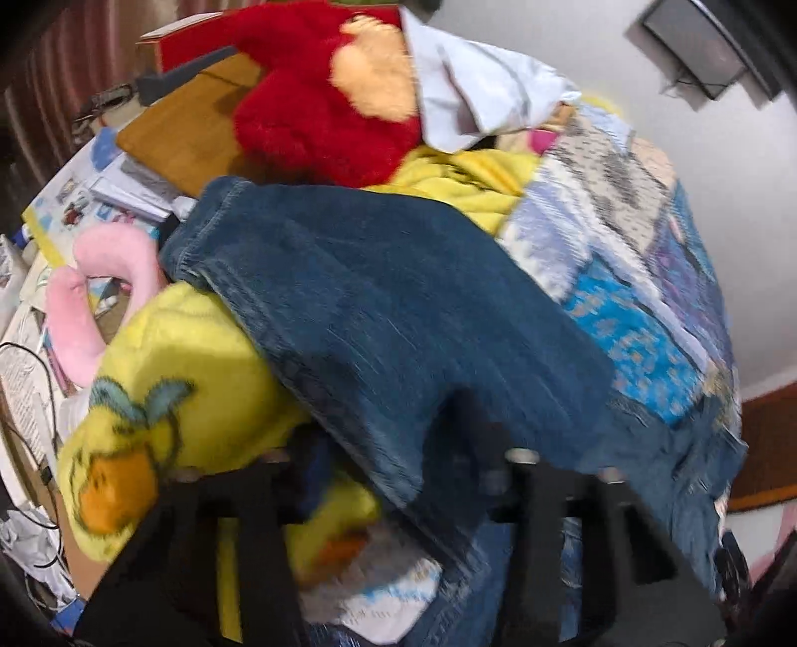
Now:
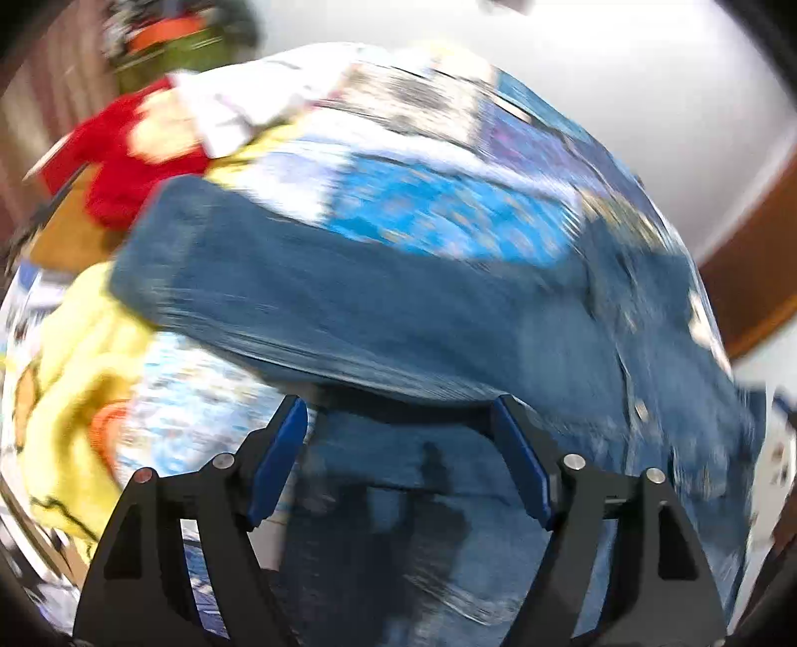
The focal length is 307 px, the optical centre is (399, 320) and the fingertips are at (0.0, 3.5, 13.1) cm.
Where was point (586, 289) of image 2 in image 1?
[683, 456]
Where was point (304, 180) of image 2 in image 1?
[553, 263]
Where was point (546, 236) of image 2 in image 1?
[678, 397]
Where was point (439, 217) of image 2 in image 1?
[623, 349]
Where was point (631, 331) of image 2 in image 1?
[688, 495]
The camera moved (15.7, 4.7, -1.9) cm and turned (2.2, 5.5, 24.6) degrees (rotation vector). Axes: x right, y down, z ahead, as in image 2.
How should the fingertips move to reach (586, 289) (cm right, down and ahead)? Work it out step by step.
Match in image 1: (683, 456)
Lens distortion: too large to triangulate
Estimated depth: about 24.9 cm
Right of the camera: about 17.5 cm
Down from the camera: about -2.9 cm
From the fingertips = (right, down, depth) - fingertips = (17.5, -2.9, 24.9) - (0.0, 3.5, 13.1) = (17.5, -6.4, 11.8) cm
Is that point where the fingertips would close? no
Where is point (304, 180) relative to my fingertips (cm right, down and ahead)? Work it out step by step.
Match in image 1: (553, 263)
Lens distortion: too large to triangulate
Estimated depth: about 24.8 cm
Right of the camera: about -8.7 cm
Down from the camera: about -12.7 cm
From the fingertips = (right, down, depth) - fingertips = (-8.7, -12.7, 24.8) - (0.0, 3.5, 13.1) = (-8.7, -16.2, 11.7) cm
Is that point where the fingertips would close? no
